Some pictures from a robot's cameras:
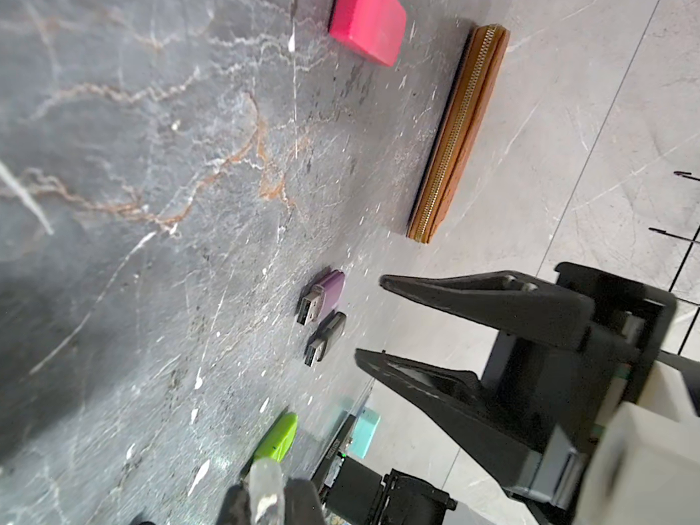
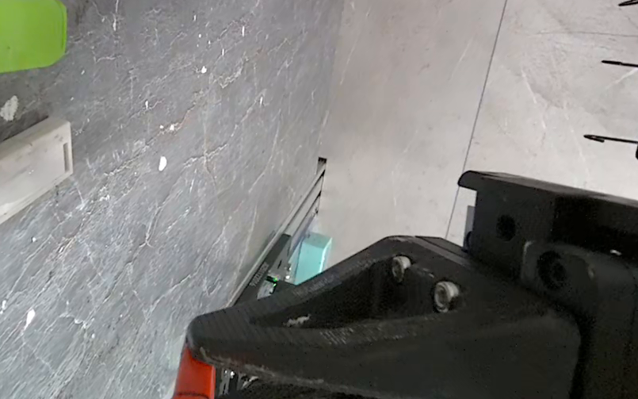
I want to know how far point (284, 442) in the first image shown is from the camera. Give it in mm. Roughly 239 mm.
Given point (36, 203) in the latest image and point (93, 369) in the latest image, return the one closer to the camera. Point (36, 203) in the latest image, I think.
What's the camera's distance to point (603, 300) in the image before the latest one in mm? It's 204 mm away.
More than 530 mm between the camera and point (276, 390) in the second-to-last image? No
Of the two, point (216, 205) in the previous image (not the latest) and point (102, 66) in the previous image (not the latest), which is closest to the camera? Point (102, 66) in the previous image (not the latest) is nearer the lens.
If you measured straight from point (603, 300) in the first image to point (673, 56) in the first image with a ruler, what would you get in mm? That's roughly 654 mm.
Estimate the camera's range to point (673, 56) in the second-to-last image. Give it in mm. The camera is 698 mm from point (673, 56) in the second-to-last image.
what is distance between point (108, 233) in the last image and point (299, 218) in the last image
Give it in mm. About 466 mm.
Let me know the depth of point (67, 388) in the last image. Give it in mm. Around 204 mm.
